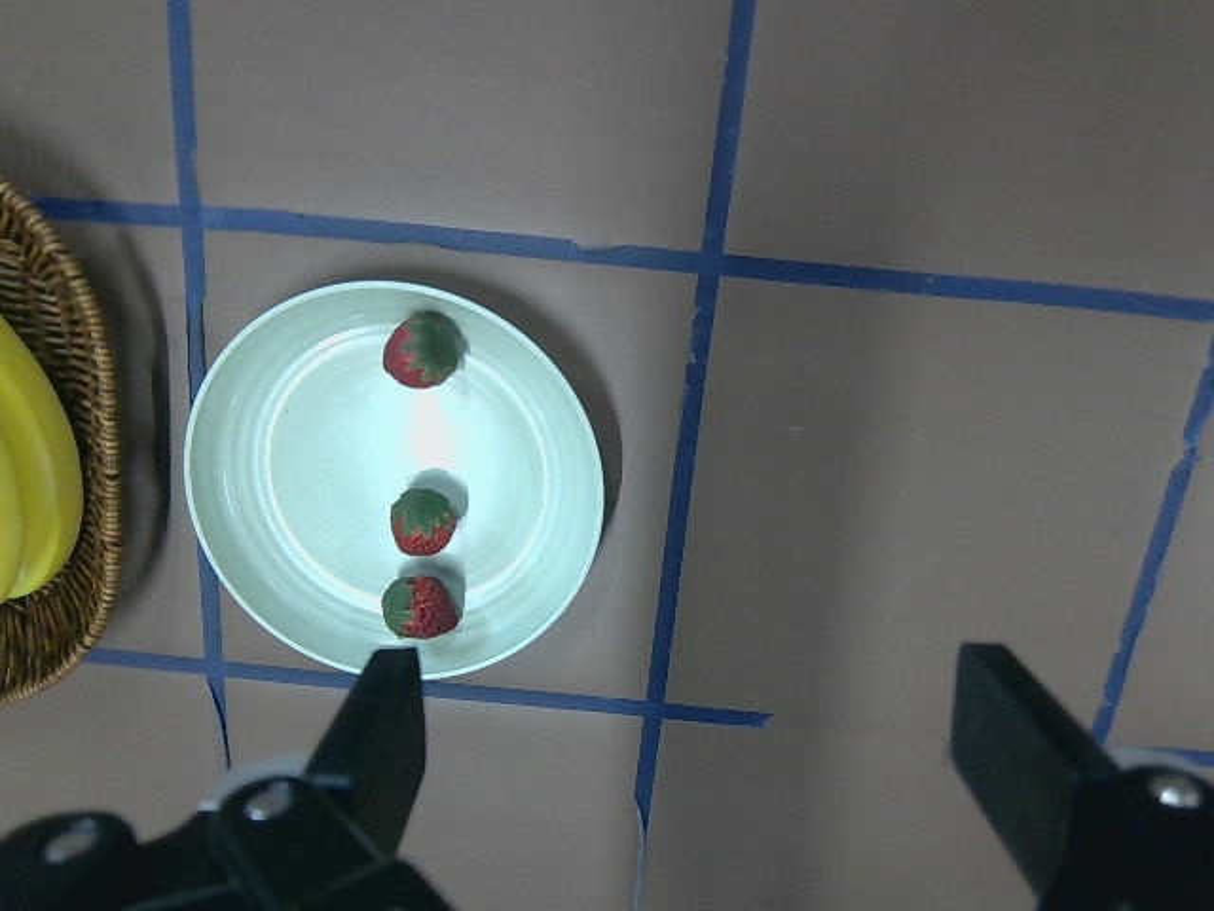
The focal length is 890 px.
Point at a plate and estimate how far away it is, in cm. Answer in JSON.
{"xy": [304, 475], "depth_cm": 43.7}
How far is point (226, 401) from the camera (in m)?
0.41
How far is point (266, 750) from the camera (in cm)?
49.6
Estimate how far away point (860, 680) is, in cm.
46.9
